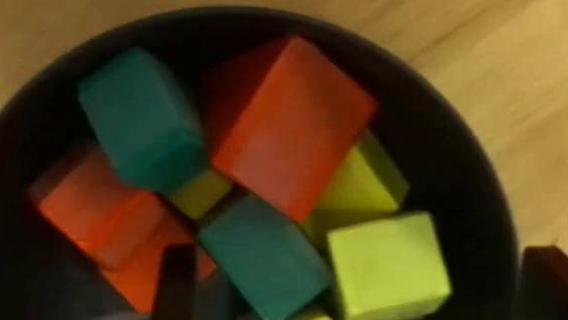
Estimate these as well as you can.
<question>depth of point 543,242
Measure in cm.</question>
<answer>29.3 centimetres</answer>
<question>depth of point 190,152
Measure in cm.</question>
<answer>21.9 centimetres</answer>
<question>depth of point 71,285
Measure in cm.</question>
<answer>26.0 centimetres</answer>
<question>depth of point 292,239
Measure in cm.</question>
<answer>23.8 centimetres</answer>
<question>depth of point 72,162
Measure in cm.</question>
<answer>23.1 centimetres</answer>
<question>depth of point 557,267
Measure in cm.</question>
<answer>15.1 centimetres</answer>
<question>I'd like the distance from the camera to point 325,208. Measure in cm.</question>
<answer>24.7 centimetres</answer>
